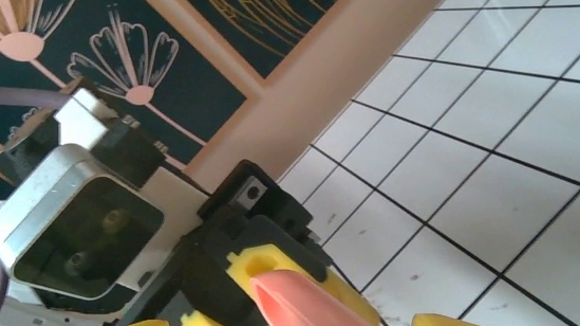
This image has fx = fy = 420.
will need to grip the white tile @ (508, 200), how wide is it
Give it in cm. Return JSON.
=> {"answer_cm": 9.5}
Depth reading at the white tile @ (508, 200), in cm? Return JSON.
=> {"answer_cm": 37.9}
